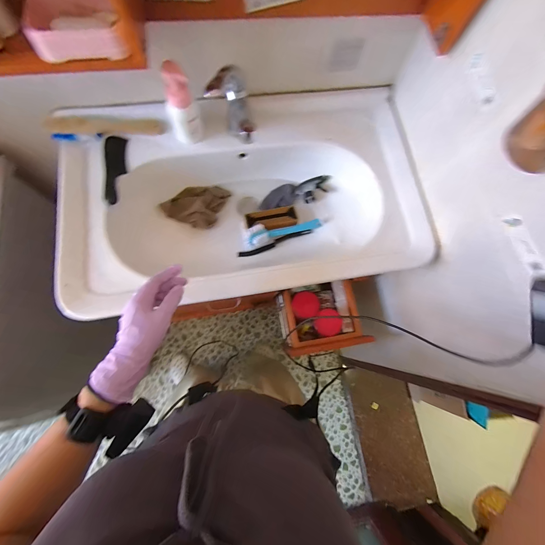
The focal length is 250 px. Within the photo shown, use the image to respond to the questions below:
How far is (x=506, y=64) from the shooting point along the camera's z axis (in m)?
0.392

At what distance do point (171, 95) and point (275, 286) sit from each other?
0.442 meters

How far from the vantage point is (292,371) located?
4.349 feet

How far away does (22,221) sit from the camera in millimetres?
597

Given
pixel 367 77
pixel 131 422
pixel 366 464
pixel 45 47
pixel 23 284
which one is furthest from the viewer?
pixel 366 464

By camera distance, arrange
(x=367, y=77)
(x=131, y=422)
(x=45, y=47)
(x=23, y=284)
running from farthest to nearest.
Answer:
(x=367, y=77), (x=23, y=284), (x=45, y=47), (x=131, y=422)

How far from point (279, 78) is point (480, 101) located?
0.419 meters

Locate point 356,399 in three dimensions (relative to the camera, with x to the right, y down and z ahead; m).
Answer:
(0.427, 0.648, 1.287)

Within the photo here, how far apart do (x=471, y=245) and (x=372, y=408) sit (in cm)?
106.9

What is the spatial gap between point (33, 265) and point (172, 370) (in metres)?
0.866

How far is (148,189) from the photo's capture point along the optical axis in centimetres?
60.6

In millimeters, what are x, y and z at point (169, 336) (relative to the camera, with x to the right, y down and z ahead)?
(-536, 336, 1317)

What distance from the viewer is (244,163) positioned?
677mm

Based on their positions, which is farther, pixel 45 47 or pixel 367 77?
pixel 367 77

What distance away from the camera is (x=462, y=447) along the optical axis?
1180 millimetres

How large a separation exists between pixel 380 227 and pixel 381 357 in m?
0.598

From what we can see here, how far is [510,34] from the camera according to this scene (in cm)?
37.8

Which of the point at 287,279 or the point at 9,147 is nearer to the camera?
the point at 287,279

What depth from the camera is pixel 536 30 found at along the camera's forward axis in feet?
1.145

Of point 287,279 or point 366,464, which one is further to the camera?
point 366,464

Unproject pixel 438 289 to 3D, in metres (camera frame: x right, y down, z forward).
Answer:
(0.403, 0.041, 0.613)

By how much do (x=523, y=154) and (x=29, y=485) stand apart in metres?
0.727

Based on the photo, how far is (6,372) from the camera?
567mm
